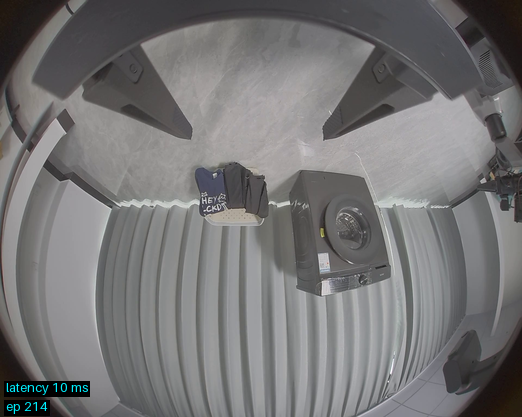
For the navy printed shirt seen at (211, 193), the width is 15.4 cm.
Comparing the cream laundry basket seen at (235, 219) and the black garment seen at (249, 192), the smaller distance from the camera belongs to the black garment.
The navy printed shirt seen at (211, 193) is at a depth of 80.7 cm.
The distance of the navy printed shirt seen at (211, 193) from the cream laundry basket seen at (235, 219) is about 31.3 cm.
